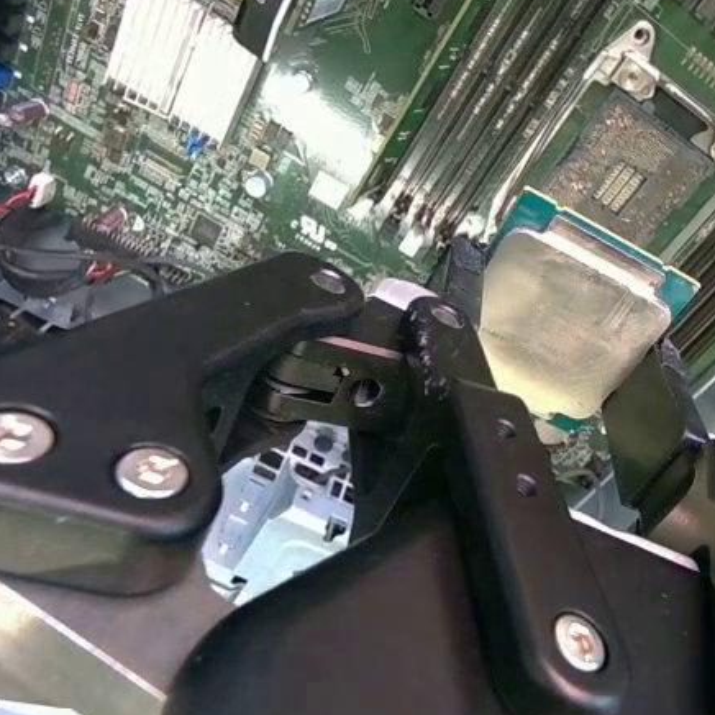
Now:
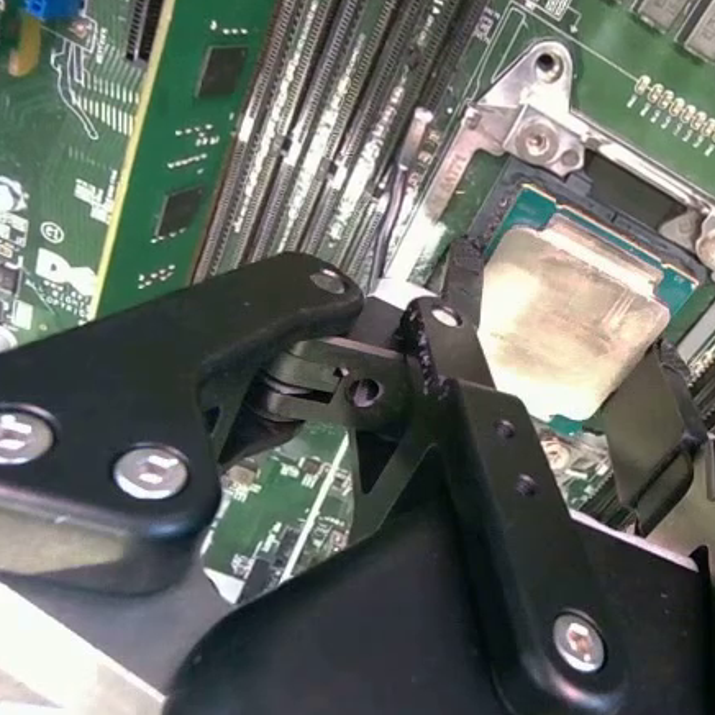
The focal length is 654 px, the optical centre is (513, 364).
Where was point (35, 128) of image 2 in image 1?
[334, 43]
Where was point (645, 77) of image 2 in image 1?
[693, 48]
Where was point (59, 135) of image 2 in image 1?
[345, 48]
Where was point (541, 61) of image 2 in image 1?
[638, 33]
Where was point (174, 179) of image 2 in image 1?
[436, 77]
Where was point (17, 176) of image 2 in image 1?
[313, 72]
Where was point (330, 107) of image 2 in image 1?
[515, 47]
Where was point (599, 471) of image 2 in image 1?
hidden
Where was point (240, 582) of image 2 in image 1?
hidden
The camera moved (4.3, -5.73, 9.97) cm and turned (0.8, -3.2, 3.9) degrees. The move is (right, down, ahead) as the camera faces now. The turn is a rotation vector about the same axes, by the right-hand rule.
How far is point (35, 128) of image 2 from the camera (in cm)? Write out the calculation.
Match in image 1: (334, 43)
Lens distortion: too large to triangulate
Depth by eye ≈ 13.7 cm
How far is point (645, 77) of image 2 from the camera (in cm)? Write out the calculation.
Match in image 1: (693, 48)
Lens distortion: small
With the camera's turn undone = (693, 48) rotated by (-0.8, 3.2, -3.9) degrees = (710, 41)
Shift in x = 710 - 645 = 65 px
Pixels from centre = 710 - 513 = 197 px
Depth = (focal length · move right - pixels from centre · move ahead) / shift = (654 · 4.3 - 197 · 9.97) / 65 = (2812.2 - 1964.09) / 65 = 848.11 / 65 = 13.0 cm
